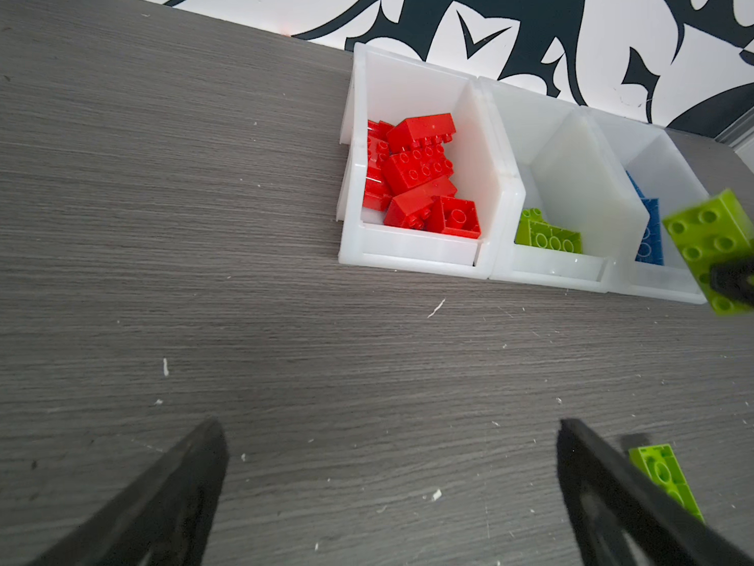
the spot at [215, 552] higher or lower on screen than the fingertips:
lower
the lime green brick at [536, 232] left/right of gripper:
right
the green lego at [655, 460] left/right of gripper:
right
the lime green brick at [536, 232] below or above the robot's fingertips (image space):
above
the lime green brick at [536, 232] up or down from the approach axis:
down
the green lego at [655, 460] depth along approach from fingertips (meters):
0.09
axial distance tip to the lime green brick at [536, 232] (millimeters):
224
